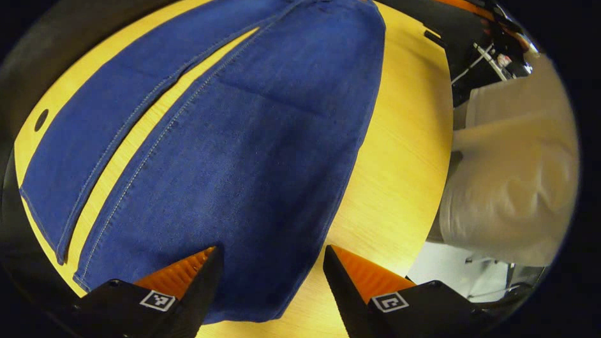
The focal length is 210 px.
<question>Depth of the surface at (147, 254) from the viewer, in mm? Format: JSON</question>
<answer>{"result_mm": 122}</answer>
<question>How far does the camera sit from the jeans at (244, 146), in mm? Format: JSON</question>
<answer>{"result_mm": 169}</answer>
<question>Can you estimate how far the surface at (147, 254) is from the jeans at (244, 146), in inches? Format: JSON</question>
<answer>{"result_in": 5.5}</answer>
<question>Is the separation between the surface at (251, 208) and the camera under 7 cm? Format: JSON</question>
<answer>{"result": false}</answer>
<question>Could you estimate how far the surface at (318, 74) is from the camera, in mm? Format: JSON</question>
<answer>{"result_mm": 209}</answer>
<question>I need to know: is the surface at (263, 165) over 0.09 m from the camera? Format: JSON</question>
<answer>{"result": true}</answer>
